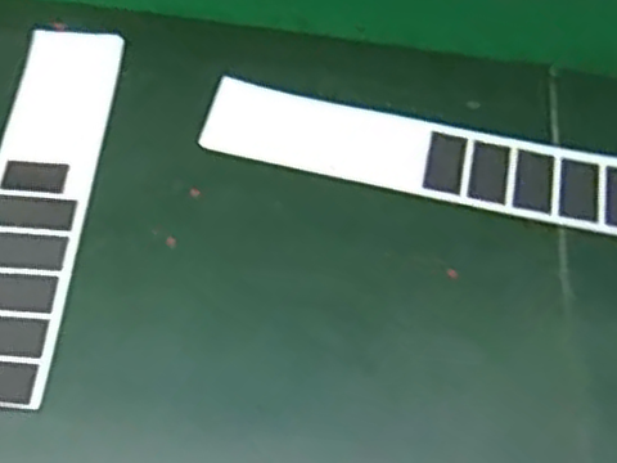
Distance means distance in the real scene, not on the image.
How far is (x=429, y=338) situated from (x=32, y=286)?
8.47 inches

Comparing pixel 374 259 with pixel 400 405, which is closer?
pixel 400 405

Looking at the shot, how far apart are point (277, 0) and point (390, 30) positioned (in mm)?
83

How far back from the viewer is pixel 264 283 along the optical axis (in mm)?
491

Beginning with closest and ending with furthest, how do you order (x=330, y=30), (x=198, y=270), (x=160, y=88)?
(x=198, y=270) < (x=160, y=88) < (x=330, y=30)

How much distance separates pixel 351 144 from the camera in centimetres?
55.4

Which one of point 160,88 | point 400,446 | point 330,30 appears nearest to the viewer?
point 400,446

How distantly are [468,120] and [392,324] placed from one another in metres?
0.164

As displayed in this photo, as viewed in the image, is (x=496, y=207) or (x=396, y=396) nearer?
(x=396, y=396)

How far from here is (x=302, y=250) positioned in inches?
19.99

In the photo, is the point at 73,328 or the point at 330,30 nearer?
the point at 73,328

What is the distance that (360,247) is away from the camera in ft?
1.679

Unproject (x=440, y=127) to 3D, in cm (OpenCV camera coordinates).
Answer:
(8.3, -6.5, 57.1)

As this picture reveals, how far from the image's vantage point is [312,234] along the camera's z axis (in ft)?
1.684

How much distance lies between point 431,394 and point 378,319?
4.9 cm

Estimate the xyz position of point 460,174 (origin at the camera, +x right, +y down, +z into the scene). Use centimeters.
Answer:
(9.2, -3.4, 54.8)

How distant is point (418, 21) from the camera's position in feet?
2.096

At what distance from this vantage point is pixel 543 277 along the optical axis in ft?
1.657

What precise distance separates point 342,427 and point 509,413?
0.280ft

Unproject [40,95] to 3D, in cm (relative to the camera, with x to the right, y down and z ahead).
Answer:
(-16.9, -8.5, 55.8)

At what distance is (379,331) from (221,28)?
0.256 metres

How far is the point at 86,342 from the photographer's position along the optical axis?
0.459 meters

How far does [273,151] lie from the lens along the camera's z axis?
21.52 inches
